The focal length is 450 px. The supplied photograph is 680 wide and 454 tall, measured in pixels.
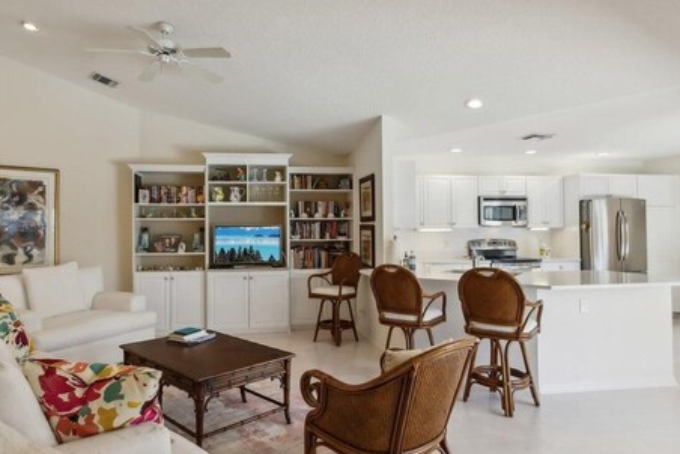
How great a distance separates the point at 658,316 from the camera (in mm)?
3955

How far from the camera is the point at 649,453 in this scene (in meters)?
2.77

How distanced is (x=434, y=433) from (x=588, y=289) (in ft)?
7.77

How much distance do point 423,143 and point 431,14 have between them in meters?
2.62

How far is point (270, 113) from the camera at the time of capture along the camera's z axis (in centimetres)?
504

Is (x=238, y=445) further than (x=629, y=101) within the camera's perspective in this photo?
No

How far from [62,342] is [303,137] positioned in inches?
139

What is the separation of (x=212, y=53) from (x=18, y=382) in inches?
99.6

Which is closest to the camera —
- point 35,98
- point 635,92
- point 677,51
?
point 677,51

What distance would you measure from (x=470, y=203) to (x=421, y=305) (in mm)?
3165

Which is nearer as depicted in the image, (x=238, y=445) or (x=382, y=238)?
(x=238, y=445)

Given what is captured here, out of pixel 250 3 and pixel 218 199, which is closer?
pixel 250 3

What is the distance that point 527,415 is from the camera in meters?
3.28

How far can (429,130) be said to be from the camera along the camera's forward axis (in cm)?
508

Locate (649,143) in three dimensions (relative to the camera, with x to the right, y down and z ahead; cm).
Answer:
(388, -106, 599)

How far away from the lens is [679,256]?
684cm

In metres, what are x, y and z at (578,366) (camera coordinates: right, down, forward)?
(1.90, 1.11, 3.78)

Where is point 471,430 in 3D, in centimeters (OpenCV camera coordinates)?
(85, 133, 302)

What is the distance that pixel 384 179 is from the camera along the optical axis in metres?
4.83

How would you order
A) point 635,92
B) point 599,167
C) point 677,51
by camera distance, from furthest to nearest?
point 599,167
point 635,92
point 677,51

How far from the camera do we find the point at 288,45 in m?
3.60

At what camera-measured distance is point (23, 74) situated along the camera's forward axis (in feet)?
16.0

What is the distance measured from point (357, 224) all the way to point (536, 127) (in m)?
2.32
